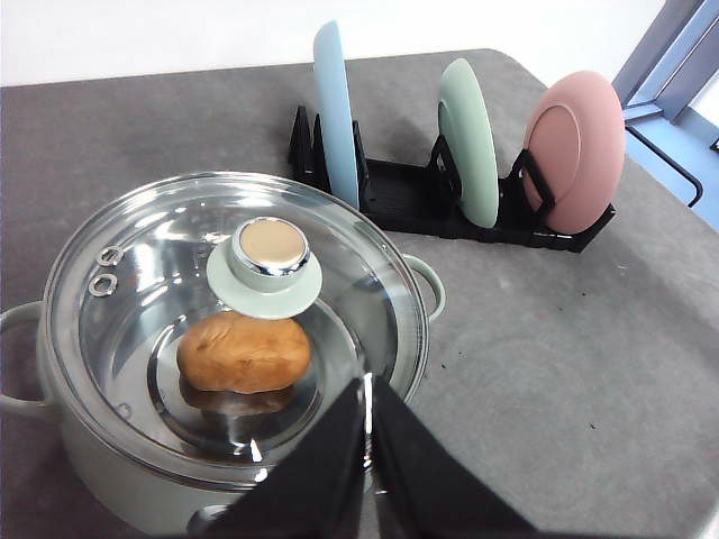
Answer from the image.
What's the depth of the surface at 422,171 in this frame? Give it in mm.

That's 706 millimeters.

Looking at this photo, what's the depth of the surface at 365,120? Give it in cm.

It's 77.8 centimeters away.

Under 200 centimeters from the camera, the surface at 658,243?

Yes

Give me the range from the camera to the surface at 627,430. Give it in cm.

The camera is 53.8 centimeters from the surface at 627,430.

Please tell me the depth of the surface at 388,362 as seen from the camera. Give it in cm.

Roughly 37.3 centimeters from the viewpoint.

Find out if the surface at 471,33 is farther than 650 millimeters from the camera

Yes

